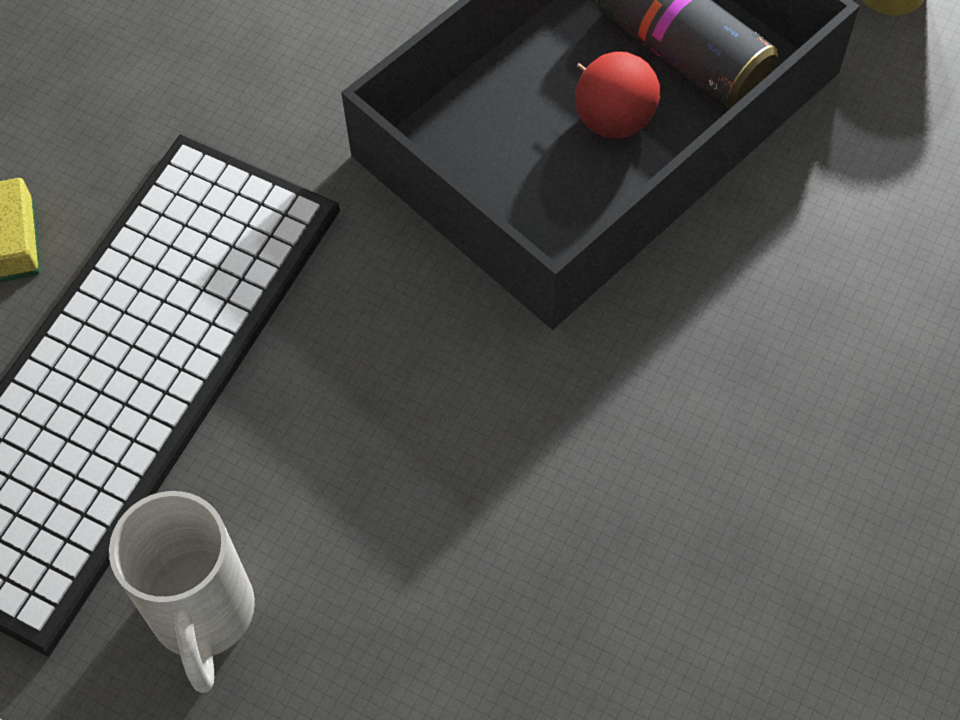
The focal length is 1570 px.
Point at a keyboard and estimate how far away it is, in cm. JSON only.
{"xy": [136, 368], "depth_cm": 102.6}
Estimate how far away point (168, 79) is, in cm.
115.3
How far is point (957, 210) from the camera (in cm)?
109.0
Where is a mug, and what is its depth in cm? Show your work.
Position in the image: (174, 563)
Endpoints: (143, 616), (236, 554)
Size in the image = √((236 - 143)² + (616 - 554)²) = 112 px
Physical size ≈ 6.3 cm
Depth = focal length · physical size / size in the image = 1570 · 6.3 / 112 = 88.3 cm
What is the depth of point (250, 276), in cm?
105.6
